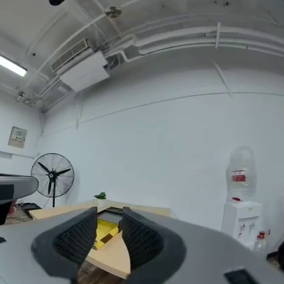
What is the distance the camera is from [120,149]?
1.46 metres

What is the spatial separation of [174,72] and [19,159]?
12.628 ft

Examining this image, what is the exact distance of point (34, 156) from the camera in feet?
6.43

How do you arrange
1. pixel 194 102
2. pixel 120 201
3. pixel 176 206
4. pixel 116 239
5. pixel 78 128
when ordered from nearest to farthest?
1. pixel 116 239
2. pixel 176 206
3. pixel 120 201
4. pixel 194 102
5. pixel 78 128

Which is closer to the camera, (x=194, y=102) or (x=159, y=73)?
(x=194, y=102)

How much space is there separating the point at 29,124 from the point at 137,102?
296.8cm

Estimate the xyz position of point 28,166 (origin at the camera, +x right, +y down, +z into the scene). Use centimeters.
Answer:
(-293.0, 60.3, 174.3)

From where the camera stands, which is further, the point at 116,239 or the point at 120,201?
the point at 120,201

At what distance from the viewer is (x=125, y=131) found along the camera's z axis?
1.52m

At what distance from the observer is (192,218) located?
0.99 meters

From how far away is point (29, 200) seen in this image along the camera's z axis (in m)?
1.55

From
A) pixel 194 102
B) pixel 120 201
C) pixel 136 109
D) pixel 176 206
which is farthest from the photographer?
pixel 136 109

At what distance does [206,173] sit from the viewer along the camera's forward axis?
1.11 metres

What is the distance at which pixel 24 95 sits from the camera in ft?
4.72

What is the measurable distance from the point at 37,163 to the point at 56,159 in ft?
1.06

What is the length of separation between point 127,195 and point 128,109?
1220 mm

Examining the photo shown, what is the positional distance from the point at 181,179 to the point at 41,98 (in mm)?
3489

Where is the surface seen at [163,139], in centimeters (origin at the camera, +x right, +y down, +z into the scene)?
(26.1, -2.7, 134.7)

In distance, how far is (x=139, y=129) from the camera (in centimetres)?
147.0

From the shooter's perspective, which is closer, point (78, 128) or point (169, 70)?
point (169, 70)

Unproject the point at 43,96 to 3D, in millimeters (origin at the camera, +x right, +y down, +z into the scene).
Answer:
(-2372, -1260, 1877)

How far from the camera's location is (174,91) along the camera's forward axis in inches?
59.48

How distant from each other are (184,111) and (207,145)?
48.8 centimetres
